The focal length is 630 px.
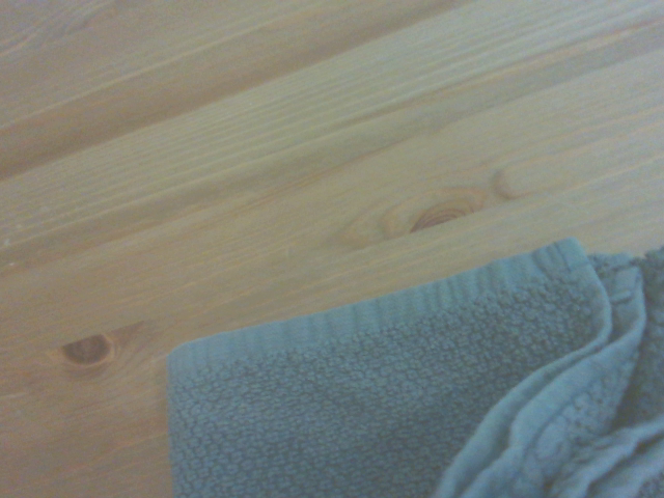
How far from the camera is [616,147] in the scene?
0.906 feet

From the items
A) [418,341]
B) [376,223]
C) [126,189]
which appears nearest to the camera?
[418,341]

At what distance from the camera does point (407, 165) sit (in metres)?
0.298

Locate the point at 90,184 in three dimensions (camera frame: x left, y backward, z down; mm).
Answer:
(128, -340, -39)

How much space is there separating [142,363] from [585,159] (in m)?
0.222

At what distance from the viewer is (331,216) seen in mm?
299

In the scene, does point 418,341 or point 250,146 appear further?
point 250,146

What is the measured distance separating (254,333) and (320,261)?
0.047m

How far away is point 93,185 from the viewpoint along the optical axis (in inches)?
13.35

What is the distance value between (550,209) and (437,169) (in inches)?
2.10

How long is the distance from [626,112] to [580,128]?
0.020m

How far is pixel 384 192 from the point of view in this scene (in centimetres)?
29.6

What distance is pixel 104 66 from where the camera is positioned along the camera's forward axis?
1.196 feet

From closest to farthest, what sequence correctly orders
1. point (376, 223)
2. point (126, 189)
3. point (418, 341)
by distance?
1. point (418, 341)
2. point (376, 223)
3. point (126, 189)

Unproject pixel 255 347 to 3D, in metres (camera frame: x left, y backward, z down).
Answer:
(0.032, -0.270, 0.039)

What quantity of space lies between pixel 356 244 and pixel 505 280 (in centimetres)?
7.1

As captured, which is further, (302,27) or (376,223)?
(302,27)

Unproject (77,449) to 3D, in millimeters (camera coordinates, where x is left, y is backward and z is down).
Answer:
(115, -290, 89)

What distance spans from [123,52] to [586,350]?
292 millimetres

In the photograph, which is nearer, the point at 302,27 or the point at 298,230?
the point at 298,230

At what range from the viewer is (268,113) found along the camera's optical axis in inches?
12.86

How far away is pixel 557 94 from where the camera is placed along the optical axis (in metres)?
0.291

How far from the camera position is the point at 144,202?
32.7 cm
